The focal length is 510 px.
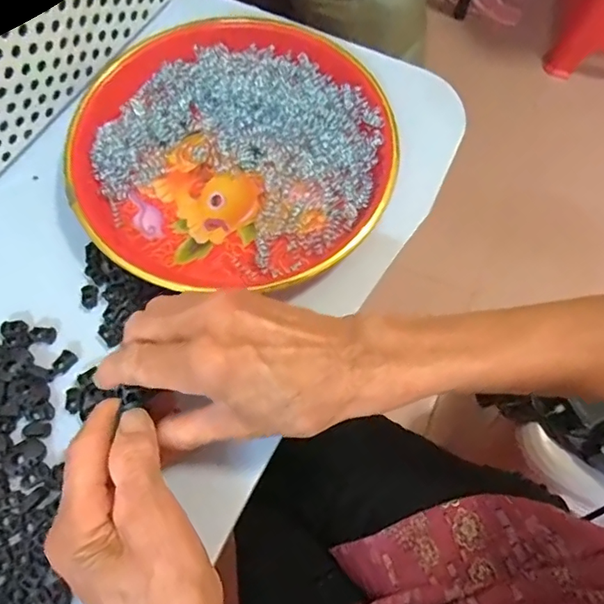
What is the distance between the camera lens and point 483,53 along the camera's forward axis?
1.532 meters

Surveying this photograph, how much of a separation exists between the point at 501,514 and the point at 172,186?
0.350m

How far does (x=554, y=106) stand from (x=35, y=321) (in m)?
1.576

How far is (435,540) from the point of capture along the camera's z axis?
38.7 cm

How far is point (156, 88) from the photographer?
1.245 feet

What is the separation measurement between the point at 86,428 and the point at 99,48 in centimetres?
28.8

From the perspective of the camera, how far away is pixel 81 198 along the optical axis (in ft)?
1.109

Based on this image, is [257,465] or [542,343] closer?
[542,343]

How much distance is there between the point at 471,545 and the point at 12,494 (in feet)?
1.022

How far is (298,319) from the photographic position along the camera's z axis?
0.837 feet

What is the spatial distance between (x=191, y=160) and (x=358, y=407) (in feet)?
0.743

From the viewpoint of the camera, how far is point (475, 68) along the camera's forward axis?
1.553m

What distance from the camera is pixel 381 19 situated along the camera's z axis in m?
1.156

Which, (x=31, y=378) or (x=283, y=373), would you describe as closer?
(x=283, y=373)

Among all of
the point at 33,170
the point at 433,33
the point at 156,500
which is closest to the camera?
the point at 156,500

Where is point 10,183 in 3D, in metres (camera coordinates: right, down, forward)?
(-0.211, -0.086, 0.371)

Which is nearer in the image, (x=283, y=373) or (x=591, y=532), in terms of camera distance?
(x=283, y=373)

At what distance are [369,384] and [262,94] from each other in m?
0.232

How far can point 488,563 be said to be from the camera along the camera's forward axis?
373 millimetres

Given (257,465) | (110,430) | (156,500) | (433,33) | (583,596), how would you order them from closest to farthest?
(156,500)
(110,430)
(257,465)
(583,596)
(433,33)

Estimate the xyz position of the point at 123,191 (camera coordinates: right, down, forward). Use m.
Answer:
(-0.125, -0.077, 0.359)

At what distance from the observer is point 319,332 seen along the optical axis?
0.825 feet

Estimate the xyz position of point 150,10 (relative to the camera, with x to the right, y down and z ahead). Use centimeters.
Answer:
(-12.0, -23.2, 40.8)
